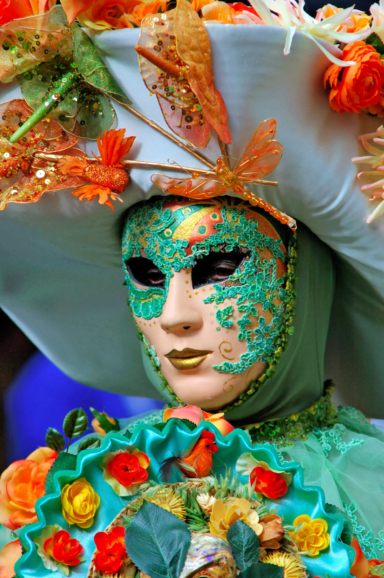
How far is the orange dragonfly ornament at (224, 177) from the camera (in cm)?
378.7
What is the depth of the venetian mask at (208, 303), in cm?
382.2
